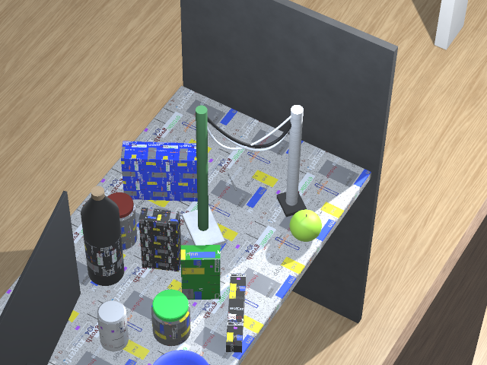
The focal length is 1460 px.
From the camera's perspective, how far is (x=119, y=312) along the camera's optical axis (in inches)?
130.40

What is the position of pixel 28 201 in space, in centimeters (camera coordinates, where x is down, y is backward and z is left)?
(5.8, -458.7, 67.4)

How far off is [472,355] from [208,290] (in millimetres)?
952

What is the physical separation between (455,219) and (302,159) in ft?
3.167

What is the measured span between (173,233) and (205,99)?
1.910 ft

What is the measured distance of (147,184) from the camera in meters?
3.621

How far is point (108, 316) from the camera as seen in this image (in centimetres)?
330.5

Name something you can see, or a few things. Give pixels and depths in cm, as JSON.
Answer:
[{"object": "jar", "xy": [170, 318], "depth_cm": 331.3}, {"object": "box", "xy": [160, 170], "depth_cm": 357.8}]

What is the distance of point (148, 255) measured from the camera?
349.9cm

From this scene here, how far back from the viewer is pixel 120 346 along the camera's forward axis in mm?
3377

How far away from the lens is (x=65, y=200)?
3.027 metres

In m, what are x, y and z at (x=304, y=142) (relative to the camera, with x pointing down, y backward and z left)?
(-0.104, -3.795, -0.159)

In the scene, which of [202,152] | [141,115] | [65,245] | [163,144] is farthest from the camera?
[141,115]

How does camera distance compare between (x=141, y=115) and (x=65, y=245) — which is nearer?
(x=65, y=245)

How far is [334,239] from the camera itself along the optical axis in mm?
4077

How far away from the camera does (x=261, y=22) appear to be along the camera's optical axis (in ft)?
11.800

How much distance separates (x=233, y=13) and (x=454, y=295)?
89.3cm

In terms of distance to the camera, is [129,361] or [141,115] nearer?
[129,361]
